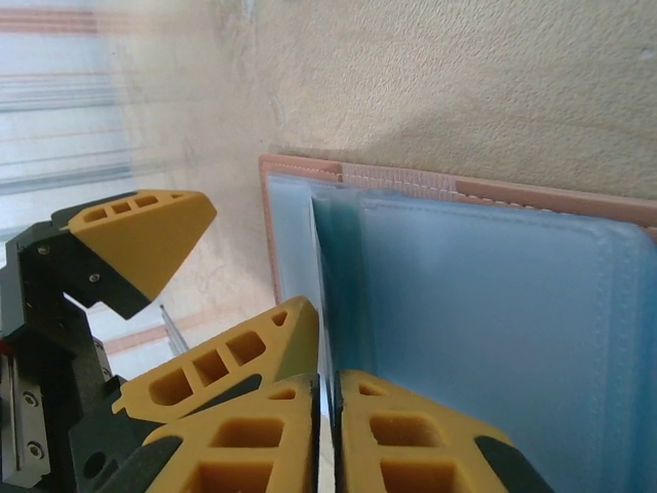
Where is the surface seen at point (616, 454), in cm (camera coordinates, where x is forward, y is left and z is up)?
(6.6, -4.7, -3.4)

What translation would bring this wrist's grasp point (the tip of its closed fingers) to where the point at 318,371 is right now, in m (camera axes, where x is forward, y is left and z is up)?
(0.045, 0.003, -0.010)

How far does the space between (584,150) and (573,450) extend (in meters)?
0.052

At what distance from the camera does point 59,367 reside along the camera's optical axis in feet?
0.485

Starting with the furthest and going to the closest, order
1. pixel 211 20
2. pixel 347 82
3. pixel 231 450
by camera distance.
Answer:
pixel 211 20 → pixel 347 82 → pixel 231 450

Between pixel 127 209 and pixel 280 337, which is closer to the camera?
pixel 280 337

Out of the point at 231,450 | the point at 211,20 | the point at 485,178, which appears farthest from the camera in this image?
the point at 211,20

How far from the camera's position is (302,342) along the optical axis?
12.9 centimetres

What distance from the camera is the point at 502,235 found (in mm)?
74

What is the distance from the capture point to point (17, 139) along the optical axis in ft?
1.950

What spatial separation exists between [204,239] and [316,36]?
0.214m

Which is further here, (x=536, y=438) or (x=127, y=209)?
(x=127, y=209)

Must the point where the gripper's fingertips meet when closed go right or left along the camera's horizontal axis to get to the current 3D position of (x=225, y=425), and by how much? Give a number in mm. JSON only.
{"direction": "left", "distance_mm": 18}

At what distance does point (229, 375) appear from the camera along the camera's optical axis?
0.113 m

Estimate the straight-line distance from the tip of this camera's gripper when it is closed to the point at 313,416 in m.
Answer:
0.024

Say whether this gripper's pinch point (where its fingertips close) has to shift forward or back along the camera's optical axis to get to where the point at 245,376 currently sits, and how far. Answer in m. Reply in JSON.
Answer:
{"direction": "forward", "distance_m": 0.019}

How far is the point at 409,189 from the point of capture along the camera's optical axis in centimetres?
10.0

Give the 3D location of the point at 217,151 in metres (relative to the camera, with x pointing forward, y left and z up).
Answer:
(0.227, 0.061, 0.052)

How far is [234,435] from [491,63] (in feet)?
0.268

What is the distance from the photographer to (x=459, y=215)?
8.2 centimetres

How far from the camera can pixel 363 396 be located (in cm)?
7.7

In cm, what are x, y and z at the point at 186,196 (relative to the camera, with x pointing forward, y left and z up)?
(20.1, 7.0, 2.4)

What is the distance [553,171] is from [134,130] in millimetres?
505

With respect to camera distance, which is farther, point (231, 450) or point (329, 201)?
point (329, 201)

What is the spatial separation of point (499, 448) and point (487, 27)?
71 millimetres

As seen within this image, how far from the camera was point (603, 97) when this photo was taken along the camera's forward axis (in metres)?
0.060

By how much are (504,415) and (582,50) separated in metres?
0.068
